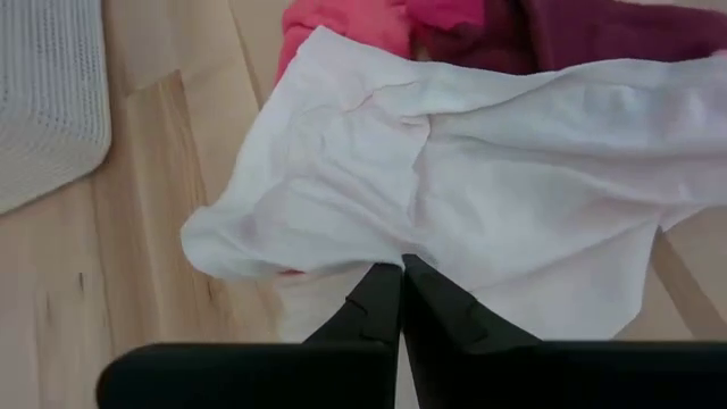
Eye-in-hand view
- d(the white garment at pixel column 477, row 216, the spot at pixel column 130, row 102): 22 cm.
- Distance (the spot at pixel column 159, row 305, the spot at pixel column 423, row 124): 16 cm.
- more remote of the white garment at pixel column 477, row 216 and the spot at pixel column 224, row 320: The spot at pixel column 224, row 320.
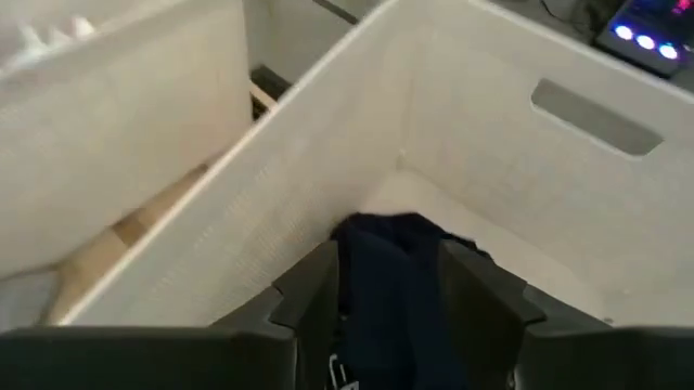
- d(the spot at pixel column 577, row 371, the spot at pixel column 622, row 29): 273 cm.
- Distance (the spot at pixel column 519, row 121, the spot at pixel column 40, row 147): 38 cm.
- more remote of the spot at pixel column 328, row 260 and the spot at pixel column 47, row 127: The spot at pixel column 47, row 127.
